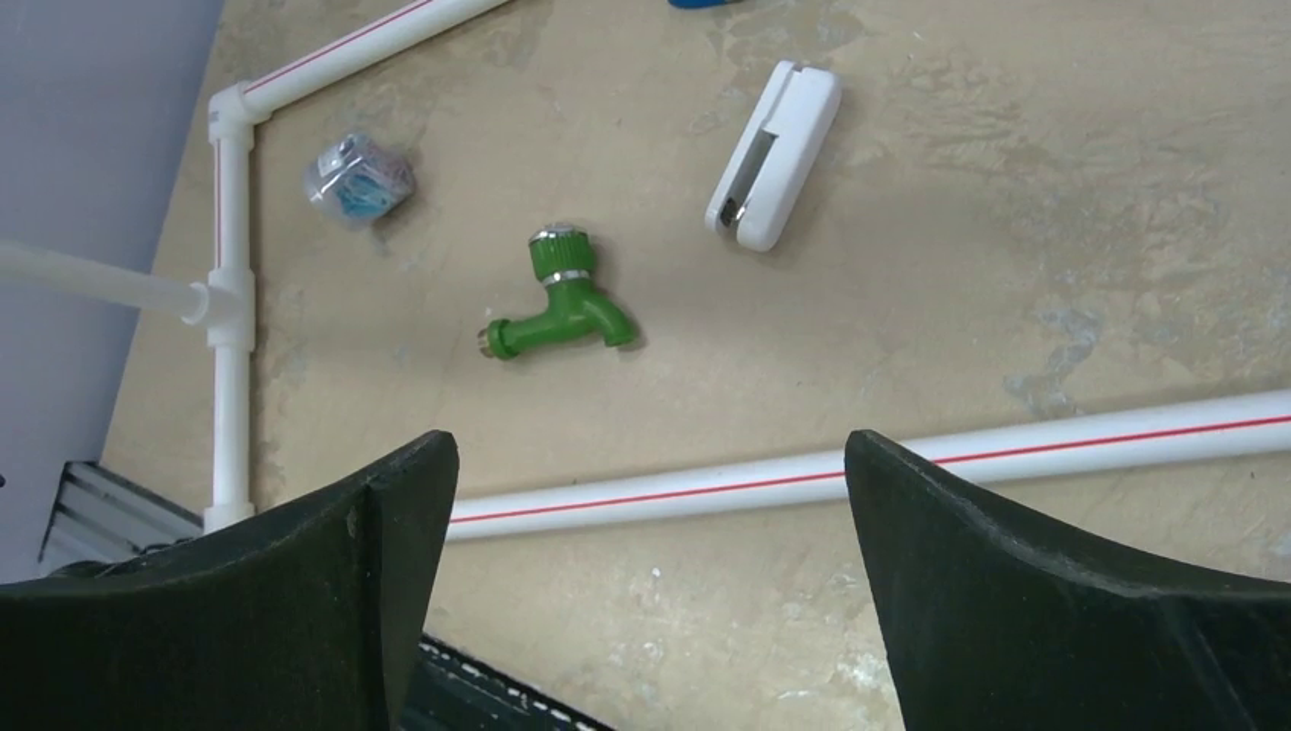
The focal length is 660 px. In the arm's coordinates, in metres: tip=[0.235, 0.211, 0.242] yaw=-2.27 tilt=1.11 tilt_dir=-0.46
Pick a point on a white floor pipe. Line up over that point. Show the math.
White floor pipe: pixel (1226, 427)
Where the gripper would land: (827, 468)
Gap right in the image ~ 0.164 m
Gap up in the image ~ 0.015 m
Image right, in the arm's axes = (cos(yaw), sin(yaw)) = (cos(-2.27), sin(-2.27)) = (-0.644, -0.765)
Image up, in the arm's axes = (-sin(yaw), cos(yaw)) = (0.765, -0.644)
Move = gap right * image right + gap up * image up = 0.164 * (-0.644, -0.765) + 0.015 * (0.765, -0.644) = (-0.094, -0.135) m
Goal = tip + move = (0.235, 0.211) + (-0.094, -0.135) = (0.141, 0.076) m
Length of the move = sqrt((-0.094)**2 + (-0.135)**2) = 0.165 m
Lined up before the move (within 0.02 m)? 0.165 >= 0.02, so no
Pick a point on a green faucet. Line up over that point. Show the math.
Green faucet: pixel (580, 312)
Where the gripper would land: (827, 468)
Gap right in the image ~ -0.144 m
Gap up in the image ~ 0.095 m
Image right, in the arm's axes = (cos(yaw), sin(yaw)) = (cos(-2.27), sin(-2.27)) = (-0.644, -0.765)
Image up, in the arm's axes = (-sin(yaw), cos(yaw)) = (0.765, -0.644)
Move = gap right * image right + gap up * image up = -0.144 * (-0.644, -0.765) + 0.095 * (0.765, -0.644) = (0.165, 0.049) m
Goal = tip + move = (0.235, 0.211) + (0.165, 0.049) = (0.400, 0.260) m
Length of the move = sqrt(0.165**2 + 0.049**2) = 0.172 m
Lined up before the move (within 0.02 m)? 0.172 >= 0.02, so no
